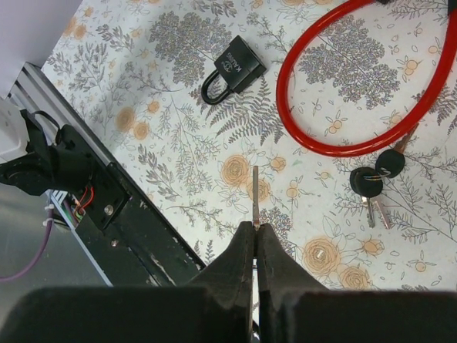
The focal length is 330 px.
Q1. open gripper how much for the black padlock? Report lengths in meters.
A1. About 0.051 m.

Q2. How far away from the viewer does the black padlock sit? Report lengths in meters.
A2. About 0.404 m.

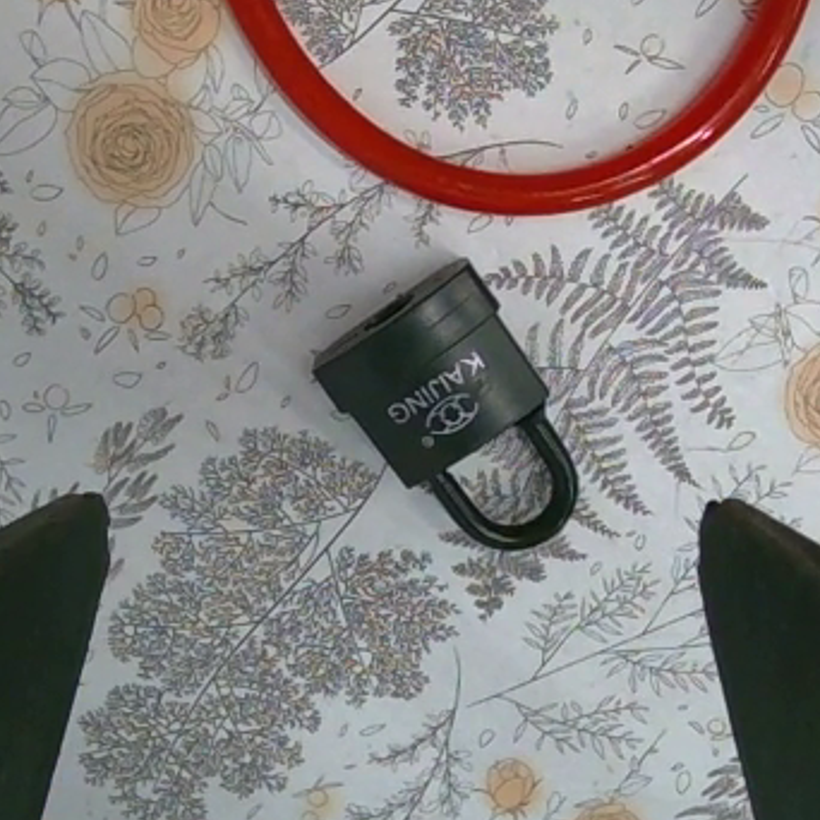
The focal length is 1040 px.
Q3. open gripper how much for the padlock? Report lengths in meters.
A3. About 0.051 m.

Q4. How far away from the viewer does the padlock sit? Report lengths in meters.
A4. About 0.300 m.

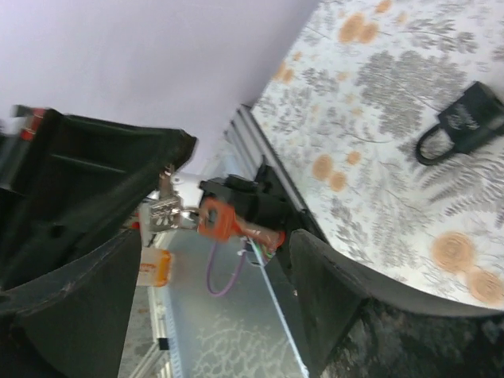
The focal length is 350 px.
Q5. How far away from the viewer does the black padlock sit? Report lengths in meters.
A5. About 0.319 m.

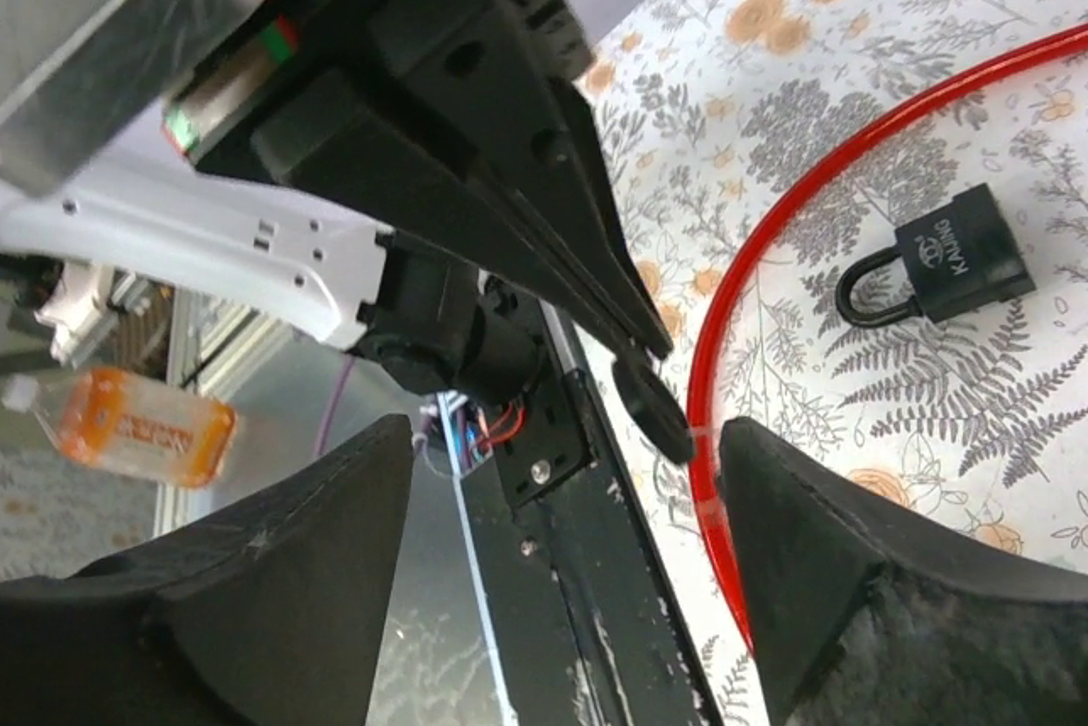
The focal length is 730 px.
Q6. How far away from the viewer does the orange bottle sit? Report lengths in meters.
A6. About 0.704 m.

